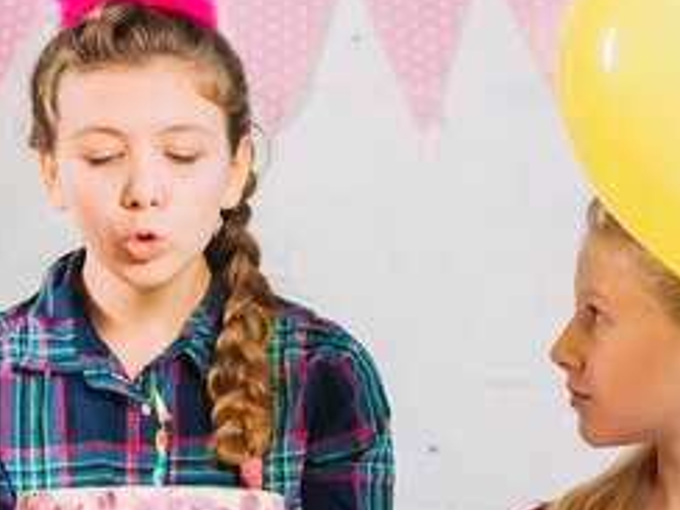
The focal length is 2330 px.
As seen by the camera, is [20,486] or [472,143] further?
[472,143]

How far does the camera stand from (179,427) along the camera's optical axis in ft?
6.86

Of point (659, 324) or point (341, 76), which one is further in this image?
point (341, 76)

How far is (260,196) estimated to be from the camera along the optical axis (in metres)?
3.34

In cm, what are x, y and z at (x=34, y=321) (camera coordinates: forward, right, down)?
(211, -28, 6)

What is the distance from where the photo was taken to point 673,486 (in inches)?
82.0

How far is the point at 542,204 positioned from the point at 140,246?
141 centimetres

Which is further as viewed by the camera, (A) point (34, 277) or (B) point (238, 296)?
(A) point (34, 277)

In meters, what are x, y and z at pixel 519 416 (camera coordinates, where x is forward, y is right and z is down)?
(3.38, 0.26, 0.23)

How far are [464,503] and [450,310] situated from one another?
0.92 ft

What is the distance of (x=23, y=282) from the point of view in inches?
131

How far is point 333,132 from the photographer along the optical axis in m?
3.37

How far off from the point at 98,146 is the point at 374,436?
36 centimetres

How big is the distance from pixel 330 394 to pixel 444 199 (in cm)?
129

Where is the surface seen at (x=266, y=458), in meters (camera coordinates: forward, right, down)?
(2.08, -0.07, 0.18)

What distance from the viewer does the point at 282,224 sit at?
3.35 metres

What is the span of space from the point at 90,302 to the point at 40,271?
1204mm

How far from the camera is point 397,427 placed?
133 inches

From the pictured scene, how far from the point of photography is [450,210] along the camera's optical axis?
3.39 m

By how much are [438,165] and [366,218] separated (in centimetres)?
13

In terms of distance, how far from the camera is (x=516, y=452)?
11.1 feet
